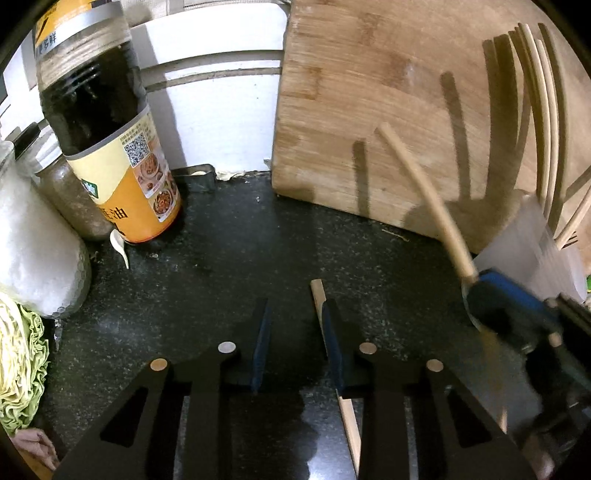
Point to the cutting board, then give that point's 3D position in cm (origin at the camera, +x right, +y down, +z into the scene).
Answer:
(388,92), at (5.5, -8.8, 10.6)

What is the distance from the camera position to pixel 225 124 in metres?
0.15

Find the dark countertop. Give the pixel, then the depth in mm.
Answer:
(229, 266), 151 mm

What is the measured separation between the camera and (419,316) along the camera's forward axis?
14.3 cm

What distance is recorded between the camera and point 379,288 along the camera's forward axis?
153mm

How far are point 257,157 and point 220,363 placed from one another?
0.16m

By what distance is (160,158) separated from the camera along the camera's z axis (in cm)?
11.5

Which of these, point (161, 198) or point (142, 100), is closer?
point (142, 100)

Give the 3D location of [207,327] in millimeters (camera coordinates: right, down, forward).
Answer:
(-55, 55, 127)

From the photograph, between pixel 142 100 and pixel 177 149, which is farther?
pixel 177 149

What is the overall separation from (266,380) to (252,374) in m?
0.06

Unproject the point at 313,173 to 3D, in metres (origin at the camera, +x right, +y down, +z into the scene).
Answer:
(0.014, -0.049, 0.162)

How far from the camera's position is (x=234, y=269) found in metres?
0.15

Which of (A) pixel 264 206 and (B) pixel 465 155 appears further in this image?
(A) pixel 264 206

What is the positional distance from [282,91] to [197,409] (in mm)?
161

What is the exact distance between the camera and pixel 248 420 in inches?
3.91

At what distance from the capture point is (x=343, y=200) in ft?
0.57

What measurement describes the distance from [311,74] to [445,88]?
8.2 cm

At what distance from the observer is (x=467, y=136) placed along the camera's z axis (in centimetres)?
10.7
